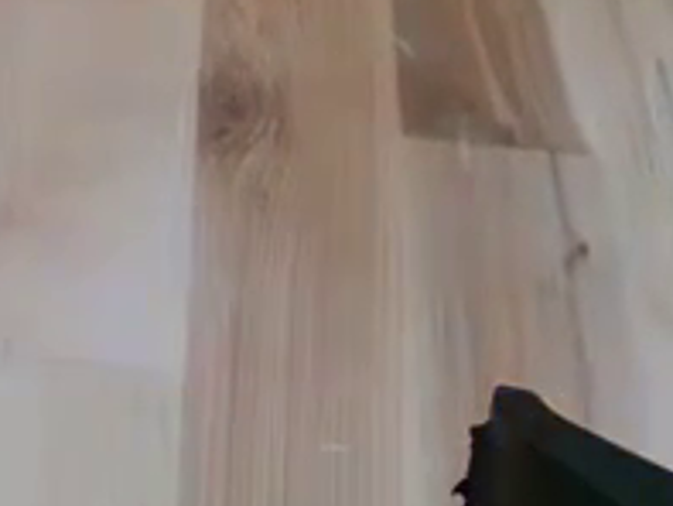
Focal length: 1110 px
Input: In this image, is point column 285, row 360 over 3.7 inches away from the camera? Reply YES or NO.
Output: YES
Input: distance camera point column 592, row 241
Reply in plain English.
Output: Somewhere near 9.5 inches.
Input: Could you estimate how much farther point column 230, row 254 is from the camera than point column 524, row 459? Reply in plain English.
Output: Estimated 4.8 inches.
Input: Determine whether point column 172, row 189 is located at a distance greater than 13 inches from the camera. Reply YES or NO.
Output: NO
